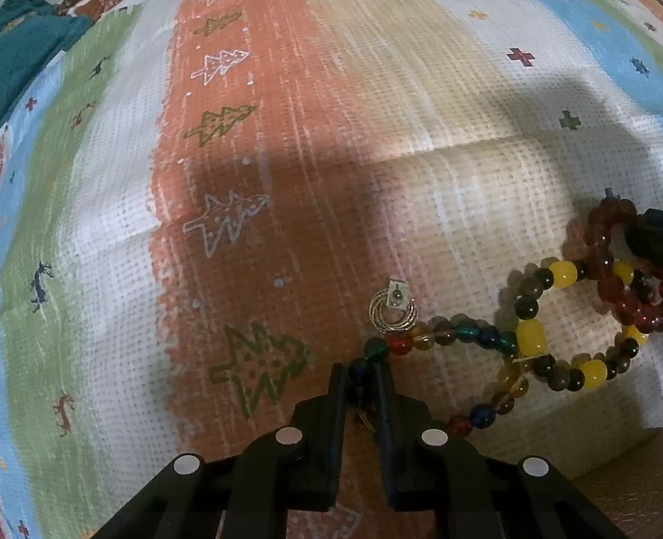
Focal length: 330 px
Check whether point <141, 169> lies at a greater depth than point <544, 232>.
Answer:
Yes
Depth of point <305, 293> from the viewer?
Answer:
About 12.7 cm.
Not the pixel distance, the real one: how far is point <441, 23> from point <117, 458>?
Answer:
It comes to 32.2 cm.
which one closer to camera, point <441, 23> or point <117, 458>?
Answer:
point <117, 458>
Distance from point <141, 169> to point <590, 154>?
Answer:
24.7 cm or so.
